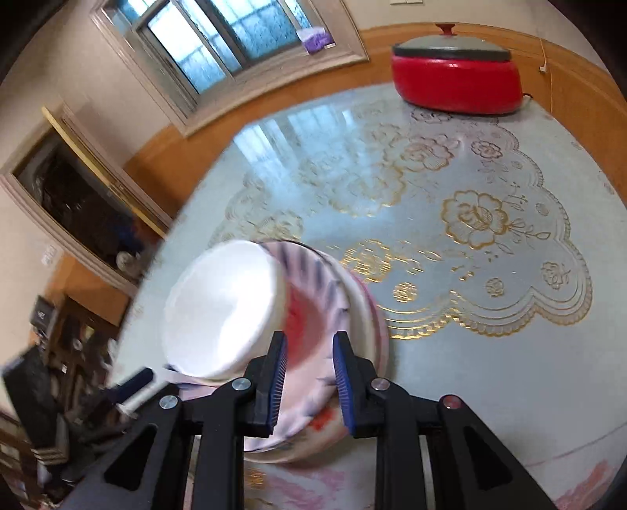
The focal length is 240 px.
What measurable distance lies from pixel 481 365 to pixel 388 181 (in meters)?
0.27

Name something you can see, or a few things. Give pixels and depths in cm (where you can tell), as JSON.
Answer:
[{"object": "blurred plates", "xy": [313, 423]}, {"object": "white bowl", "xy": [223, 309], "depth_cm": 15.9}]

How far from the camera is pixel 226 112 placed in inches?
50.14

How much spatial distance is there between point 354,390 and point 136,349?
46.0cm

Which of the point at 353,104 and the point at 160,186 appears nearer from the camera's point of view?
the point at 353,104

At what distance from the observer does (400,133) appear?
37.3 cm

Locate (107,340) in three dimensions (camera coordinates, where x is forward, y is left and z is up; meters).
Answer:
(1.718, 2.016, -0.680)

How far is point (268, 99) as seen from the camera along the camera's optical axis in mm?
1172

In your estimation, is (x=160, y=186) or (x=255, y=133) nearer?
(x=255, y=133)

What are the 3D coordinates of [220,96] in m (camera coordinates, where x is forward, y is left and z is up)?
(1.184, 0.579, 1.152)

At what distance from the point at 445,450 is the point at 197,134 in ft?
6.48

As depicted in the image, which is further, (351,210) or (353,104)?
(353,104)

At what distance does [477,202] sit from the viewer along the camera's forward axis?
0.24 metres

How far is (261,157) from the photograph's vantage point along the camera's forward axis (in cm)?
53.8

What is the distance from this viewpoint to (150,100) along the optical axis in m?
1.15

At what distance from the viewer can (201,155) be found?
1630 millimetres

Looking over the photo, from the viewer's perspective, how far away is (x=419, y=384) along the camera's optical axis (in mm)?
177

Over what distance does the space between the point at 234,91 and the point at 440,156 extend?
1.44 meters
